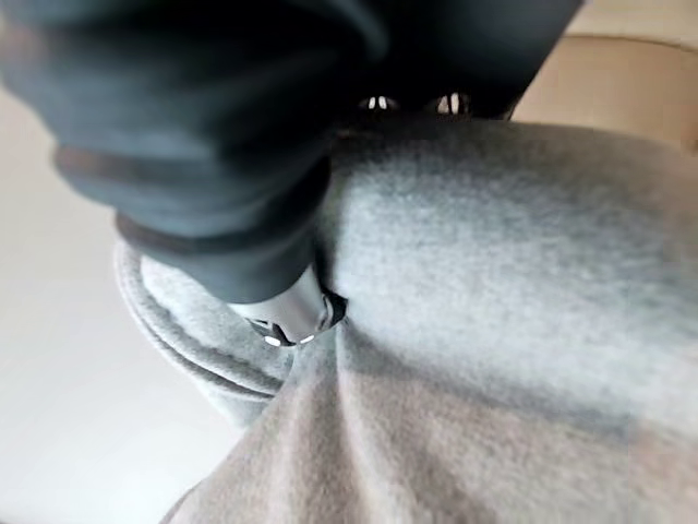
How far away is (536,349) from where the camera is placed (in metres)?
0.076

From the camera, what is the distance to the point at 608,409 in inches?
2.85

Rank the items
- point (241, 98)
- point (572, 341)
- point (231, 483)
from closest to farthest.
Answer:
point (241, 98), point (572, 341), point (231, 483)

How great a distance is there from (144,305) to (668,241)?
127 millimetres

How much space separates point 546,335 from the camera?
75mm

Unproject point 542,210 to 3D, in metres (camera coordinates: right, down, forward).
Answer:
(0.044, -0.014, 0.072)

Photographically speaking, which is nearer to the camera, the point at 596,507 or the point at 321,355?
the point at 596,507

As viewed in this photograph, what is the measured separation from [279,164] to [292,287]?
31 mm

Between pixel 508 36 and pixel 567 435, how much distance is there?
0.077 metres

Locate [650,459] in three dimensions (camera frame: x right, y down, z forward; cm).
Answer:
(6.3, 3.6, 6.8)

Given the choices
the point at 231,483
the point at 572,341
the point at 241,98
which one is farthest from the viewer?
the point at 231,483

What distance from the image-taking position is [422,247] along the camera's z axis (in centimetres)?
8.1

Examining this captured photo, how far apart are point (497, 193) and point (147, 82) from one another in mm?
66

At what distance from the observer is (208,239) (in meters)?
0.068

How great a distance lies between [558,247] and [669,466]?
4.7 cm

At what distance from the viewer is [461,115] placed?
0.255ft

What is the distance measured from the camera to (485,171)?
0.074 metres

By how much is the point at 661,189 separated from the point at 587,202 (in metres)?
0.011

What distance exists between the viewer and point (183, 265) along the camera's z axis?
0.242 feet

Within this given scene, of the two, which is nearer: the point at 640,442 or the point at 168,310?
the point at 640,442

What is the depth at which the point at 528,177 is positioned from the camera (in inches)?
2.84

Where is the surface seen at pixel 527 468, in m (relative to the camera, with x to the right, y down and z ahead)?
(0.041, 0.040, 0.074)
